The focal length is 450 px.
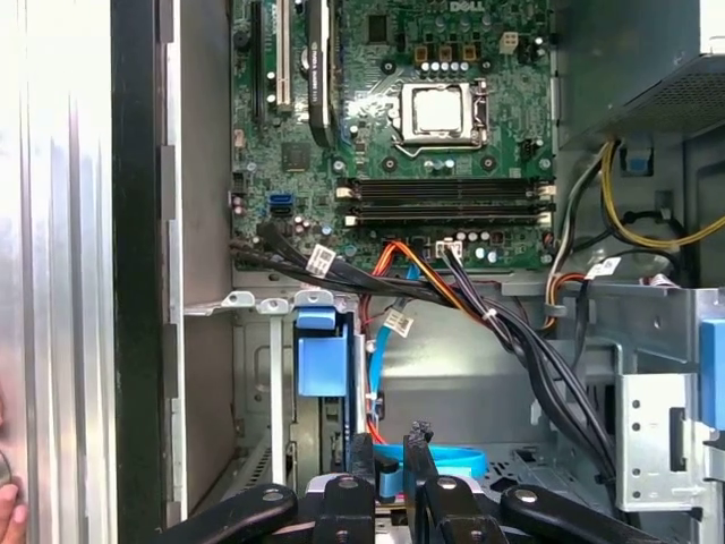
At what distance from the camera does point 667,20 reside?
0.222 metres

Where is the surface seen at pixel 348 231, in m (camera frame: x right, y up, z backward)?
(-0.011, 0.034, -0.340)

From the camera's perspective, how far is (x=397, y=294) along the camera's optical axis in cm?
28.9

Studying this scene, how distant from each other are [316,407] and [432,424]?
0.584ft

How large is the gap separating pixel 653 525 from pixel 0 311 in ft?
1.531

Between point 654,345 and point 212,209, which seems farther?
point 212,209

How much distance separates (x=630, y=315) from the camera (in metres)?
0.245

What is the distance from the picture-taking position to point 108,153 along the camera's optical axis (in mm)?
359

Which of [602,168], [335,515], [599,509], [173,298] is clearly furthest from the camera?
[602,168]

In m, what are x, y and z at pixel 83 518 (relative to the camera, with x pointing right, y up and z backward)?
(-0.228, -0.196, -0.361)

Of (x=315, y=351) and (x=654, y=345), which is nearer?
(x=315, y=351)

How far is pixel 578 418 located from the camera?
0.819ft

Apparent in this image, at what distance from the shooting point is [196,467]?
0.833 feet

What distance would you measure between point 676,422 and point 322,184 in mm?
260

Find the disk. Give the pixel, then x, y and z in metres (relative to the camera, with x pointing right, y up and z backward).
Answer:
[323, 360], at (-0.018, -0.038, -0.201)

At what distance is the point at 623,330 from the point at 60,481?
430mm

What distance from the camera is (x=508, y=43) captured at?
0.331m

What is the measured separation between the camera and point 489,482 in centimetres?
31.2
